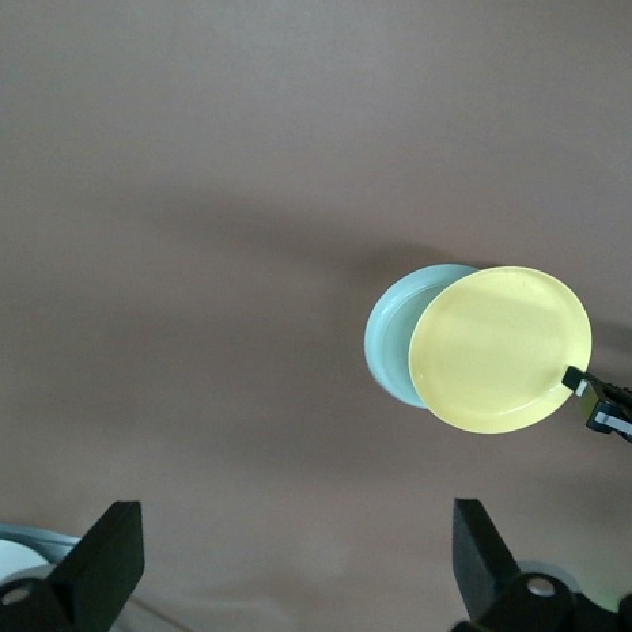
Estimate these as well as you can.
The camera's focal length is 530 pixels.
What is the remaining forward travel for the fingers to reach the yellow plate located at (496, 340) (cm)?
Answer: 37.5 centimetres
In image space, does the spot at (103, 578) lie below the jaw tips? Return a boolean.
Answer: True
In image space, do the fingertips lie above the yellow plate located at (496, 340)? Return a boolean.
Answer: False
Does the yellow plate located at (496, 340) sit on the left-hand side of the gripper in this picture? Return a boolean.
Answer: False
